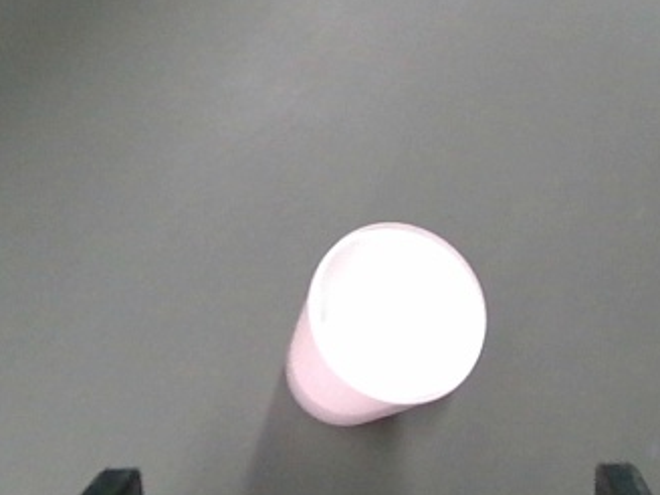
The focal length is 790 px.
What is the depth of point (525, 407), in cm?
41.3
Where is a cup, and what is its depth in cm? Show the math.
Location: (390, 330)
Edges: (306, 302), (474, 359)
Size in the image = √((474 - 306)² + (359 - 302)²) = 177 px
True size ≈ 7.3 cm
Distance = focal length × true size / size in the image = 790 × 7.3 / 177 = 32.6 cm
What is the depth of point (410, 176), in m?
0.452
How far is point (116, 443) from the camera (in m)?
0.326
